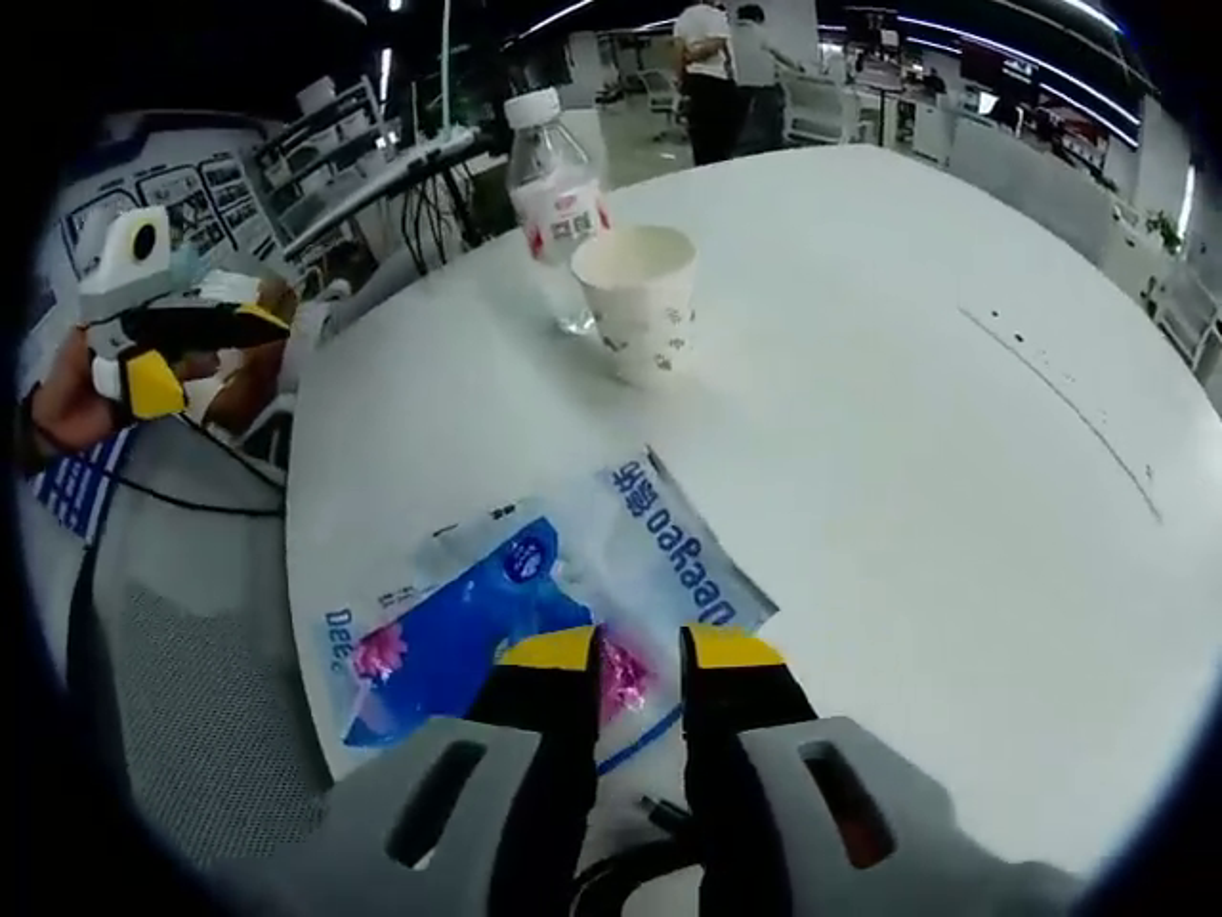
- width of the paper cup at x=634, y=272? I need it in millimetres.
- ~51 mm
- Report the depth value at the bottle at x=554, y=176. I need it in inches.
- ~7.6 in
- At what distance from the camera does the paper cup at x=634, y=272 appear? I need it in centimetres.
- ~19.5 cm
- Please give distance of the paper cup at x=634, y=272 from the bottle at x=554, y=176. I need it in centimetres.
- ~8.0 cm
